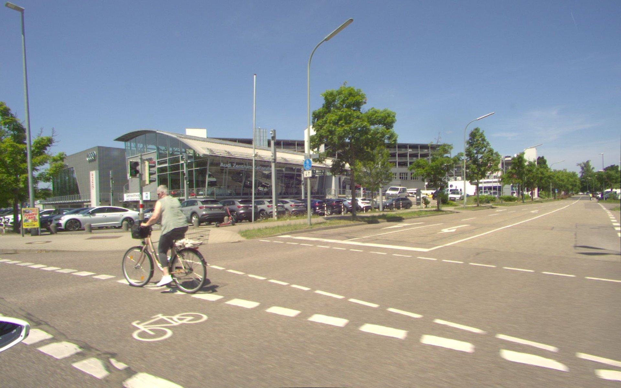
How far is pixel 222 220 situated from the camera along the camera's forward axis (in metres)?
19.7

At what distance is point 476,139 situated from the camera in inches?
1434

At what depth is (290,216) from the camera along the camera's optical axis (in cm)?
2130

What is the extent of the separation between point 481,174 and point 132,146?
48.7 meters

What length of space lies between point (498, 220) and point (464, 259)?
1485 centimetres

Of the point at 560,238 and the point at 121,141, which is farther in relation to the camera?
the point at 121,141

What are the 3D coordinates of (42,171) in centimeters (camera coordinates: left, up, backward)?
(1480, 149, -1753)

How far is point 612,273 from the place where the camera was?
653 cm

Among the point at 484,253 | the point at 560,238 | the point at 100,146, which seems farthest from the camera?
the point at 100,146

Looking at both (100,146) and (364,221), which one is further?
(100,146)

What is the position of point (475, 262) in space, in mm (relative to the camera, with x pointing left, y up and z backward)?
(-3985, -1447, -7665)

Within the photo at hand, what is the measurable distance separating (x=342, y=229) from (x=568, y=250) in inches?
349

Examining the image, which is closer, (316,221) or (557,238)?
(557,238)

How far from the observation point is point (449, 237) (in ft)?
41.5

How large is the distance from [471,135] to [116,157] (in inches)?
2309

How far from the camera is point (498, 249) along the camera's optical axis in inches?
372

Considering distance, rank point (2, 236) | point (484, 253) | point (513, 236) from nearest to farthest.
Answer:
point (484, 253), point (513, 236), point (2, 236)

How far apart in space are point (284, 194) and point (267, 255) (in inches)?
1424

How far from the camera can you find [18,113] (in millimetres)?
17452

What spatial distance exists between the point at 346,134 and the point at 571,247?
1029 cm

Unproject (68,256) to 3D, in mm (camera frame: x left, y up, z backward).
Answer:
(7137, -1601, -9336)

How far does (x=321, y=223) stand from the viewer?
57.6 feet

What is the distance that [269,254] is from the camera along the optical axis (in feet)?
29.6
